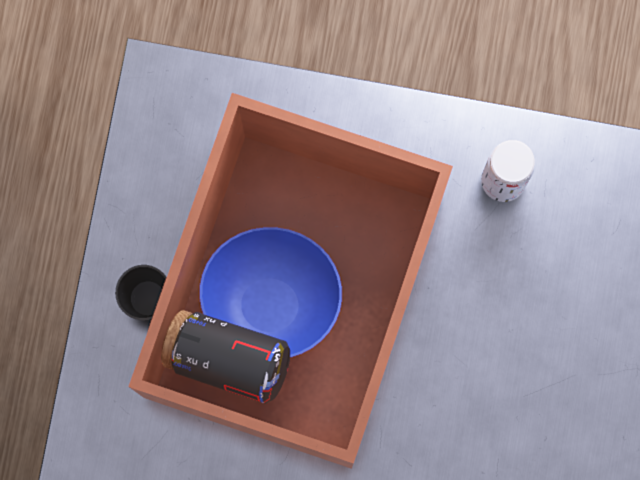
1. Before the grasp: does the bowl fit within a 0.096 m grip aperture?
No.
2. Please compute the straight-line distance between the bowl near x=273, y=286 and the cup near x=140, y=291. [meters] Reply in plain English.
The direct distance between the bowl near x=273, y=286 and the cup near x=140, y=291 works out to 0.19 m.
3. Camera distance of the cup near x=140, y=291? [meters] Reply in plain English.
Relative to the camera, the cup near x=140, y=291 sits at a depth of 2.84 m.
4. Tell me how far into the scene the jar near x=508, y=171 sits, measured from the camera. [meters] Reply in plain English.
As far as I can tell, the jar near x=508, y=171 is 2.72 m from the camera.
